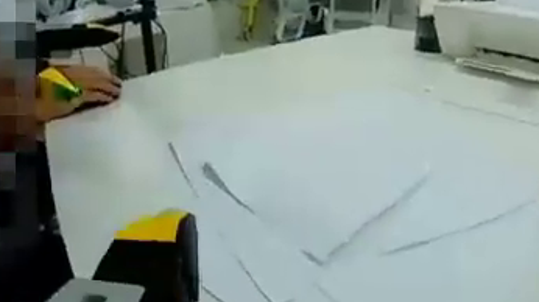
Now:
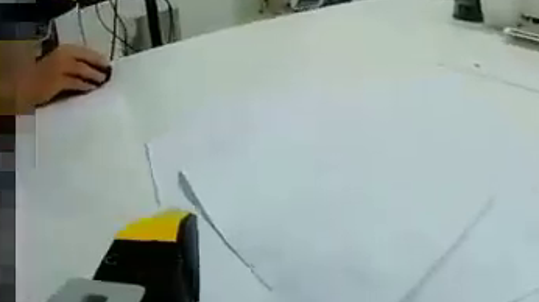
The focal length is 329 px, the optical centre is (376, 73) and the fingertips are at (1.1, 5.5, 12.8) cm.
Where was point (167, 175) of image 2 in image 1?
[193, 168]
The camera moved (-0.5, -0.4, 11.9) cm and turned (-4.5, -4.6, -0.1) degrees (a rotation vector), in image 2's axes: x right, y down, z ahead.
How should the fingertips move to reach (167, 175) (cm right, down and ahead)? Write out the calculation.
In image 1: (193, 168)
Lens distortion: too large to triangulate
Depth by eye ≈ 21.9 cm
Right of the camera ≈ -17.0 cm
Down from the camera ≈ 8.3 cm
From the fingertips = (right, down, depth) - fingertips = (-17.0, 8.3, 21.9) - (1.1, 5.5, 12.8) = (-18.1, 2.8, 9.1) cm
Between the fingers? no
